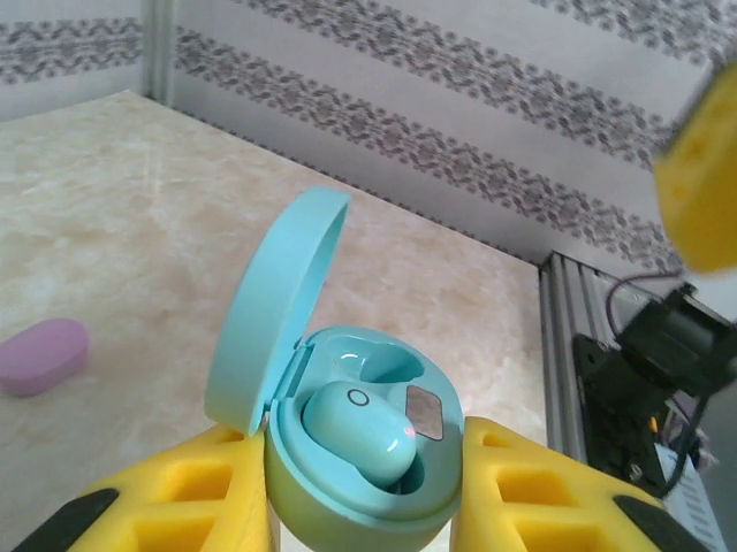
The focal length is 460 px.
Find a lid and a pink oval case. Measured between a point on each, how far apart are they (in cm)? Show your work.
Lid: at (278, 332), depth ≈ 6.8 cm
Pink oval case: at (44, 354), depth ≈ 30.6 cm
Offset across the image ≈ 20.8 cm
Depth offset = 30.6 - 6.8 = 23.8 cm
Distance = √(offset across the image² + depth offset²) = √(20.8² + 23.8²) = 31.6 cm
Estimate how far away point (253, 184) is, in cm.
61.6
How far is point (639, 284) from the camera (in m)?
0.72
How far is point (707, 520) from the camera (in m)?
0.40
